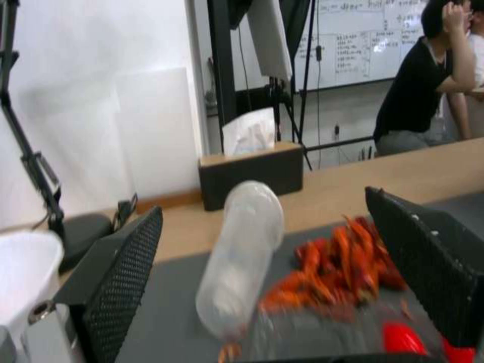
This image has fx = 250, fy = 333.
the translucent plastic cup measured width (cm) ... 7.5
